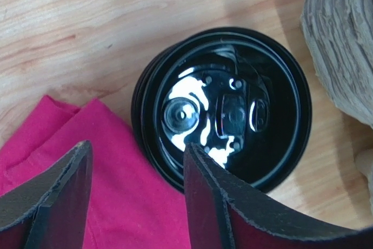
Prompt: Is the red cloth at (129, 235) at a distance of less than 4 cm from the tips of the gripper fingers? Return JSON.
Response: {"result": false}

